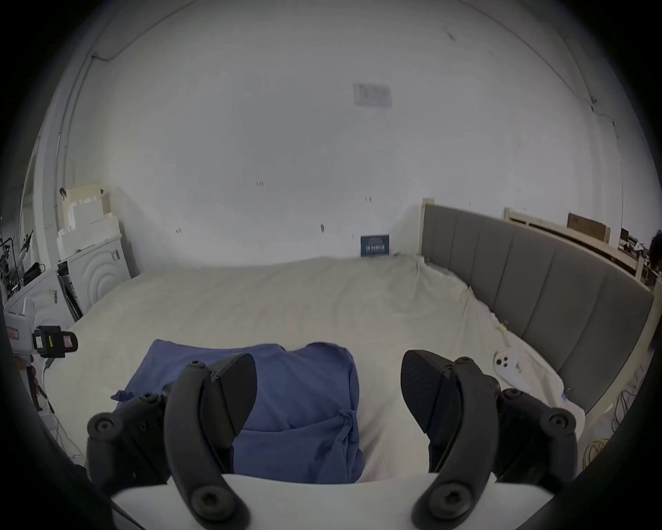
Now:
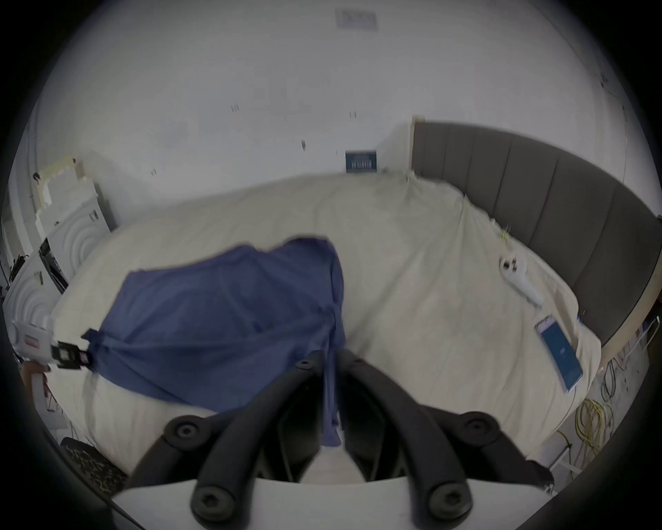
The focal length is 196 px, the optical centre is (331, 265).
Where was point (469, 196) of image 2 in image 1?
[473, 287]
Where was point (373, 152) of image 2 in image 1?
[387, 236]
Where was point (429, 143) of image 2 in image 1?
[438, 229]
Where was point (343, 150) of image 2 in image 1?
[359, 235]
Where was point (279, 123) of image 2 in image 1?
[301, 205]
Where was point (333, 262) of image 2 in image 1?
[351, 370]
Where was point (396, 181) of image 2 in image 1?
[407, 269]
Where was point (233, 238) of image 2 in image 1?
[259, 328]
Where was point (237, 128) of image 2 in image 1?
[262, 204]
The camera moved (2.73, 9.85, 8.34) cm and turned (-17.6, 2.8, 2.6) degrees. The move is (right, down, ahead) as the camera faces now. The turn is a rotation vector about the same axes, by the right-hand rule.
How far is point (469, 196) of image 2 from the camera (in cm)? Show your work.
In image 1: (473, 287)
Lens distortion: too large to triangulate
Estimated depth ≈ 53.4 cm
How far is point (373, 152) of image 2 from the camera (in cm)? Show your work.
In image 1: (387, 236)
Lens distortion: too large to triangulate
Estimated depth ≈ 96.6 cm
